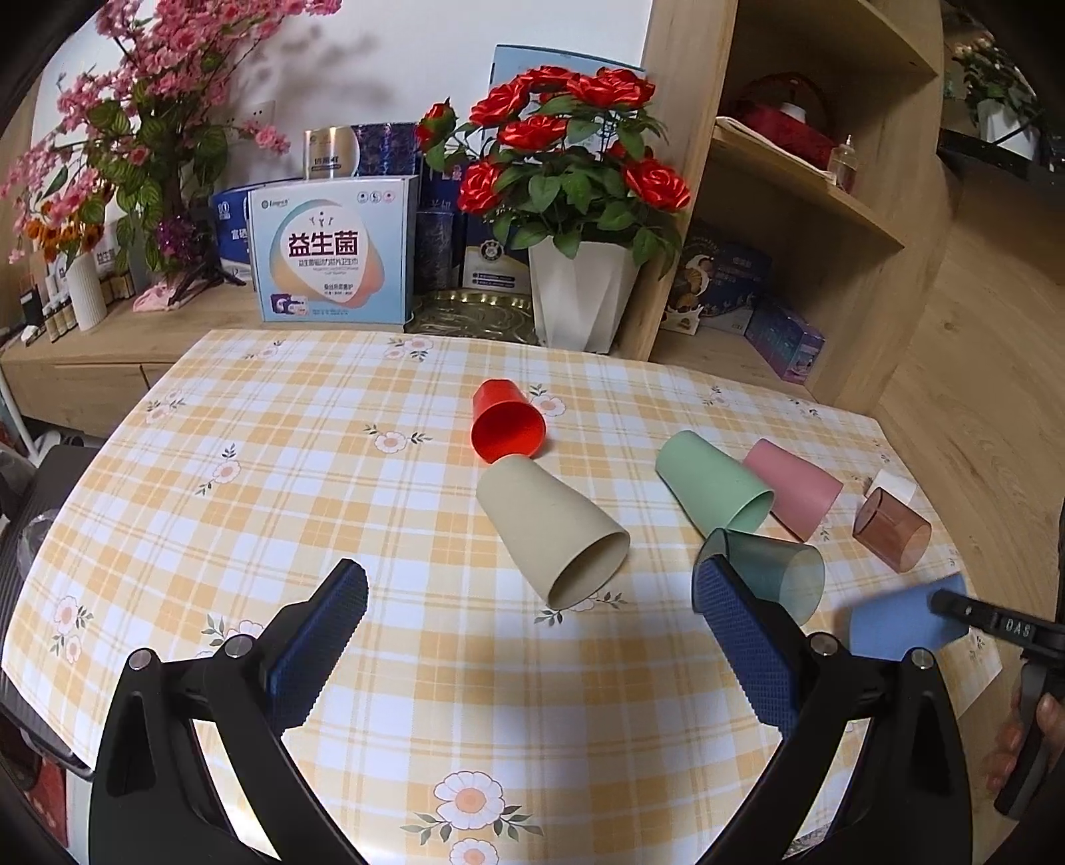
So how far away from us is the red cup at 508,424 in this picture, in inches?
15.0 inches.
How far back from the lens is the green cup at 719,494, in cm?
30.4 centimetres.
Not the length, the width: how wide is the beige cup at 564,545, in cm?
6.1 centimetres.
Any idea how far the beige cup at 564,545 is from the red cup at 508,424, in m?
0.168 metres.
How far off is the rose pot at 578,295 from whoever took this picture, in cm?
51.6 centimetres.
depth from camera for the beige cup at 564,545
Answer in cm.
23.7 centimetres.
